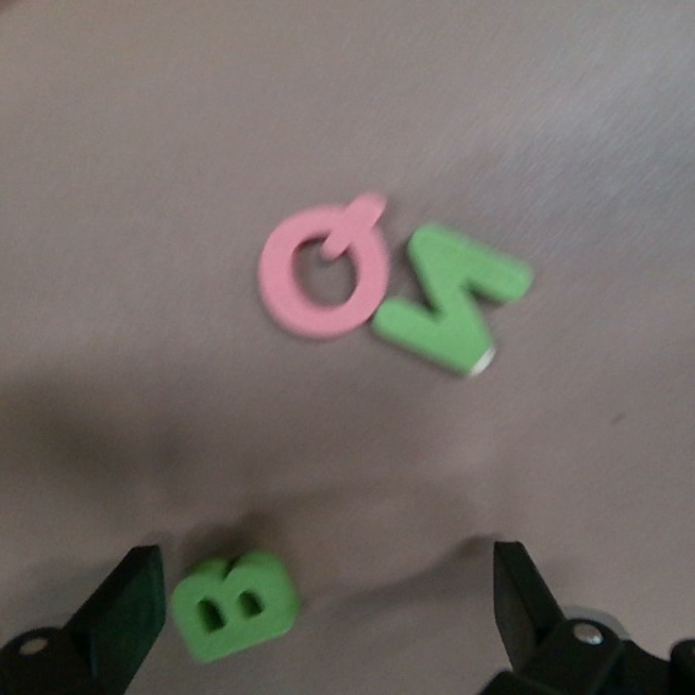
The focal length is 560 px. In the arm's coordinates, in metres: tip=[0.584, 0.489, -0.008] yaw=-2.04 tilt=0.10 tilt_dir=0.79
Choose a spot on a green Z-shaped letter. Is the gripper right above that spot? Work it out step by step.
Green Z-shaped letter: pixel (456, 268)
Spot straight below the gripper: (328, 553)
Error right in the image ~ 0.036 m
Error up in the image ~ 0.081 m
Image right, in the arm's axes = (cos(yaw), sin(yaw)) = (cos(-2.04), sin(-2.04)) = (-0.452, -0.892)
Image up, in the arm's axes = (-sin(yaw), cos(yaw)) = (0.892, -0.452)
Move = error right * image right + error up * image up = 0.036 * (-0.452, -0.892) + 0.081 * (0.892, -0.452) = (0.056, -0.069) m
New position = tip + move = (0.584, 0.489) + (0.056, -0.069) = (0.640, 0.420) m
Length of the move = sqrt(0.056**2 + (-0.069)**2) = 0.089 m
Lined up (within 0.02 m)? 0.089 >= 0.02, so no
